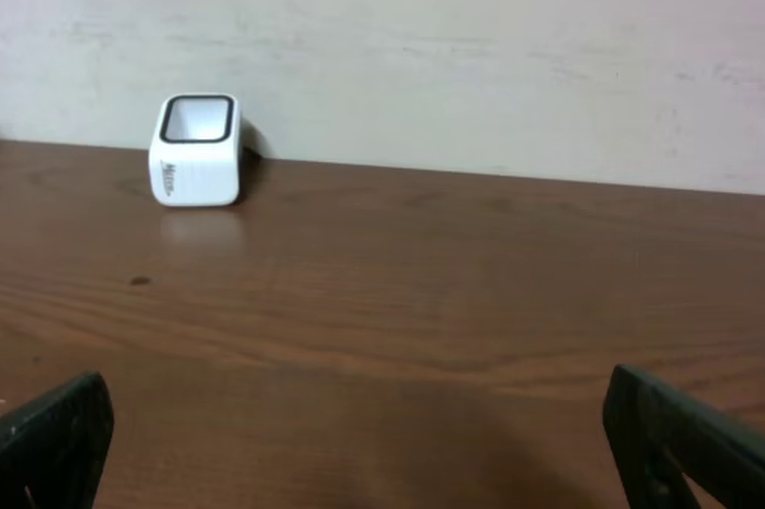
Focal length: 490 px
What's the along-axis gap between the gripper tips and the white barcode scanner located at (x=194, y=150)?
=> ~39.5 cm.
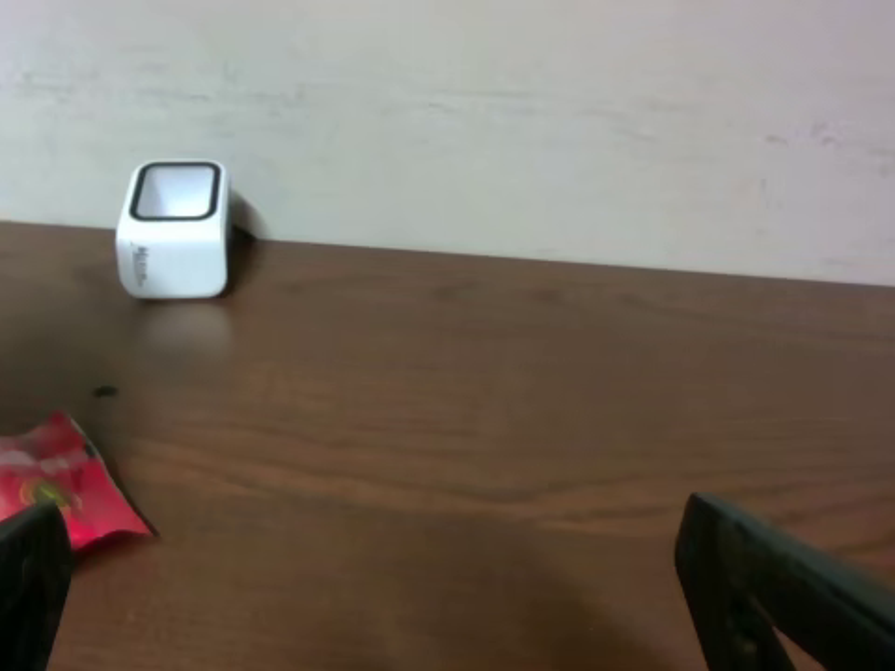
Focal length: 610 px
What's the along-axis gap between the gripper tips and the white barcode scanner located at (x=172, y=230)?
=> ~39.5 cm.
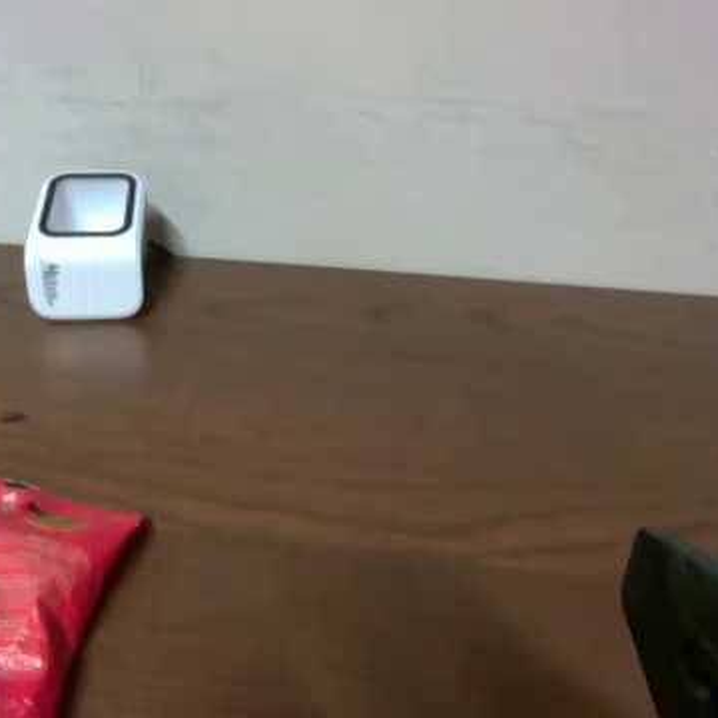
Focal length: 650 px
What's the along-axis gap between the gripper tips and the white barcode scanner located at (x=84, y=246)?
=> ~39.6 cm.
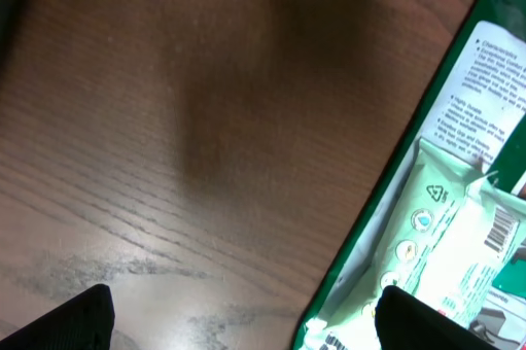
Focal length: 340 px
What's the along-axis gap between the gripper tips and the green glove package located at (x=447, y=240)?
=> ~8.0 cm.
